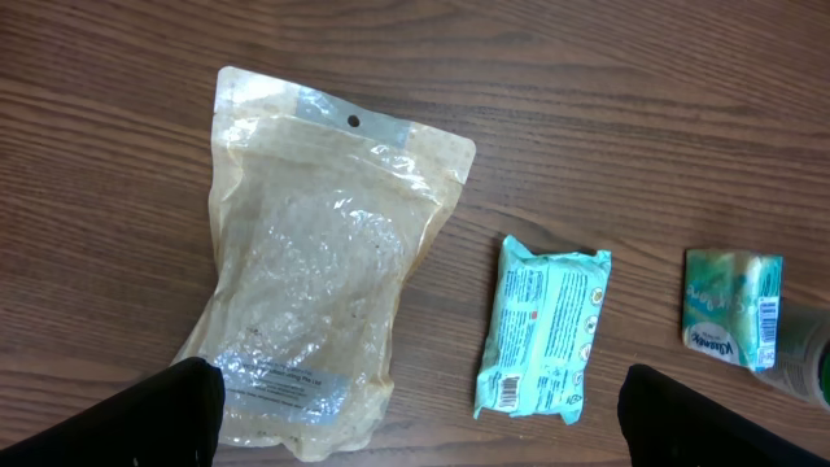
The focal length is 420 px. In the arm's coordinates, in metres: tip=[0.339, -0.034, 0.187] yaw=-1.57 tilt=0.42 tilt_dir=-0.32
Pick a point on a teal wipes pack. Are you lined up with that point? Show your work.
Teal wipes pack: pixel (551, 284)
Going straight down, the gripper lands at: (376, 275)
Offset right in the picture ~ 0.114 m
Offset up in the picture ~ -0.008 m
Picture right, in the arm's axes = (cos(yaw), sin(yaw)) = (cos(-1.57), sin(-1.57)) = (0.001, -1.000)
Picture up, in the arm's axes = (-sin(yaw), cos(yaw)) = (1.000, 0.001)
Move = offset right * picture right + offset up * picture up = 0.114 * (0.001, -1.000) + (-0.008) * (1.000, 0.001) = (-0.008, -0.114) m
Goal = tip + move = (0.339, -0.034) + (-0.008, -0.114) = (0.331, -0.148) m
Distance to move = sqrt((-0.008)**2 + (-0.114)**2) = 0.114 m
Lined up (within 0.02 m)? 0.114 >= 0.02, so no
